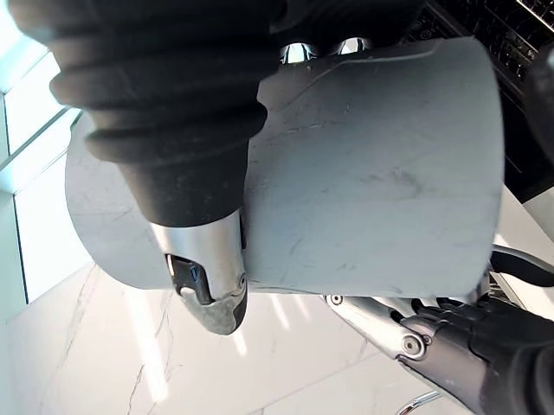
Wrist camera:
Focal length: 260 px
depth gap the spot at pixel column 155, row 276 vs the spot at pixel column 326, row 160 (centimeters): 2.9
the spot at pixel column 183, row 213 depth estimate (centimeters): 6.6
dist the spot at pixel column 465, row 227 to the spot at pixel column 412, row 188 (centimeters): 1.9
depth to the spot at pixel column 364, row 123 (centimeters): 7.5
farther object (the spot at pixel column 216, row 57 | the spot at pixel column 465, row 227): spot at pixel column 465, row 227
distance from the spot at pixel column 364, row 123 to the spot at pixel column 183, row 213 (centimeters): 5.6
